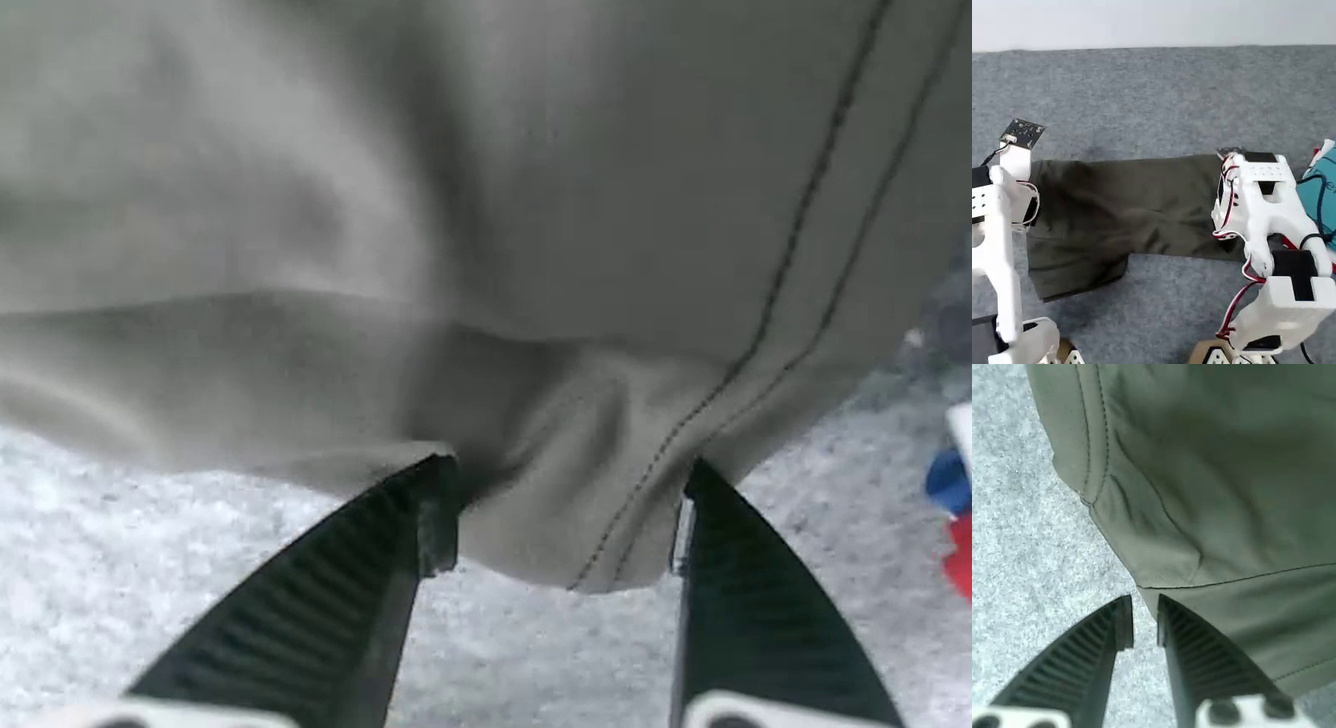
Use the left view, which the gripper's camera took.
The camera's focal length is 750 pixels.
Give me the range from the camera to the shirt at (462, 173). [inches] Approximately 3.8 inches.
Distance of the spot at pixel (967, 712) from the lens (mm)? That's 177 millimetres.
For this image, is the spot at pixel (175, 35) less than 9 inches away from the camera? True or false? True.
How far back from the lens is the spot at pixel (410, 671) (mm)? That's 187 millimetres.
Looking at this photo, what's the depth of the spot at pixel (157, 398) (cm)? Approximately 12.0 centimetres.
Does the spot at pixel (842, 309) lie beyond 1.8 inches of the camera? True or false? True.
